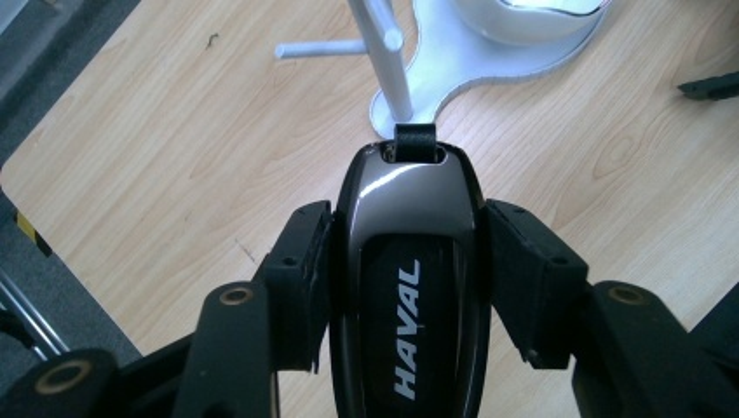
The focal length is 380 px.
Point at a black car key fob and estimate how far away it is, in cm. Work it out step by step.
Pixel: (408, 274)
Edge pixels: (333, 270), (485, 270)
Apparent size = 485 - 333 = 152 px
Real size ≈ 3.8 cm
Depth = focal length × real size / apparent size = 380 × 3.8 / 152 = 9.5 cm
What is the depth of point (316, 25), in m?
0.37
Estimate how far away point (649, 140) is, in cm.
31.1
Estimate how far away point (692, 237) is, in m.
0.30
